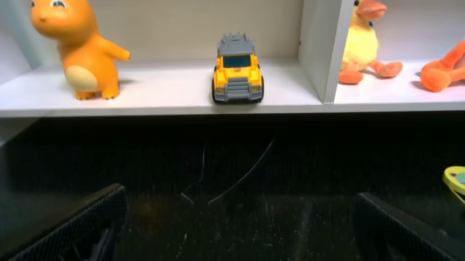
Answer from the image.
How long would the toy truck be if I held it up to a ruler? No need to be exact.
8 cm
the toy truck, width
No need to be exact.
5 cm
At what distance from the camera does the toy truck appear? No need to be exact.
27 cm
